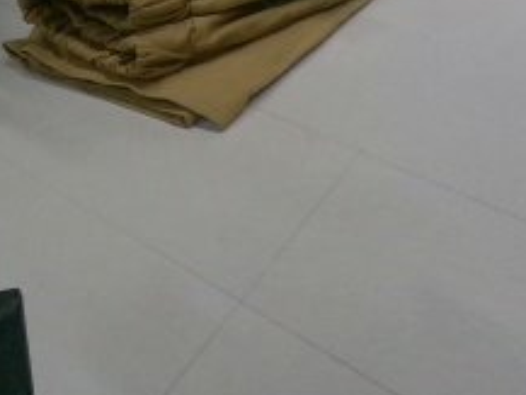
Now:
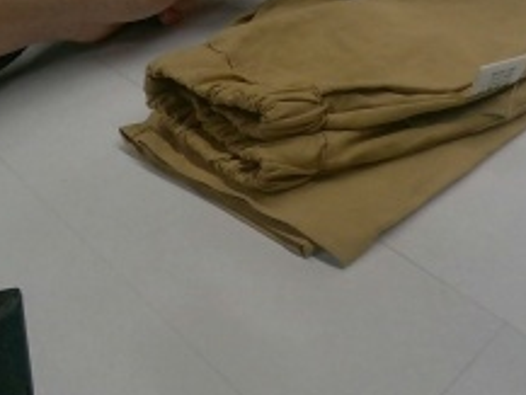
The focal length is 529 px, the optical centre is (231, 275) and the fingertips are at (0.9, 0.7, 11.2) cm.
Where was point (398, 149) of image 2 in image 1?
[260, 27]
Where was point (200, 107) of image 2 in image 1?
[75, 15]
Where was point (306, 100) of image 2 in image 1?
out of view
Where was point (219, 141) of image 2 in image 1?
[97, 42]
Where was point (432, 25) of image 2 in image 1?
out of view
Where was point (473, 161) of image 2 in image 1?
[326, 31]
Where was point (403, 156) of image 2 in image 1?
[265, 35]
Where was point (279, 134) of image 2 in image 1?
[150, 23]
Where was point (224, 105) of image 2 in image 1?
[95, 5]
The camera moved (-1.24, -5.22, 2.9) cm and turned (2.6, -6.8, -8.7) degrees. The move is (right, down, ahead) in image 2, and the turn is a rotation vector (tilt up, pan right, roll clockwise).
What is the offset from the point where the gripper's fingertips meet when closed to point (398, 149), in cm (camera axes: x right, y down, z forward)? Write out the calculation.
In image 1: (260, 27)
Lens distortion: small
Without the rotation = (260, 27) rotated by (-2.6, 6.8, 8.7) degrees = (358, 63)
Shift in y = 63 - 149 = -86 px
Pixels from centre = 63 - 275 = -212 px
Depth = (focal length * move down - pixels from centre * move ahead) / shift = (529 * (-5.22) - (-212) * 2.9) / (-86) = (-2761.38 - (-614.8)) / (-86) = -2146.58 / (-86) = 25.0 cm
Right of the camera = (x - centre x) * depth / focal length = (398 - 231) * 25.0 / 529 = 7.9 cm
Down from the camera = (y - centre y) * depth / focal length = (149 - 275) * 25.0 / 529 = -6.0 cm
Offset = (right, down, depth) - fingertips = (7.9, -6.0, 25.0) - (0.9, 0.7, 11.2) = (7.0, -6.7, 13.8) cm
Between the fingers? no
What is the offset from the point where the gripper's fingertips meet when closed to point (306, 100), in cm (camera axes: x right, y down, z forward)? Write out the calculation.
In image 1: out of view, so can't triangulate
Estimated depth ~ 23.9 cm
Right of the camera = (x - centre x) * depth / focal length = (306 - 231) * 23.9 / 529 = 3.4 cm
Down from the camera = (y - centre y) * depth / focal length = (100 - 275) * 23.9 / 529 = -7.9 cm
Offset = (right, down, depth) - fingertips = (3.4, -7.9, 23.9) - (0.9, 0.7, 11.2) = (2.5, -8.6, 12.7) cm
Between the fingers? no
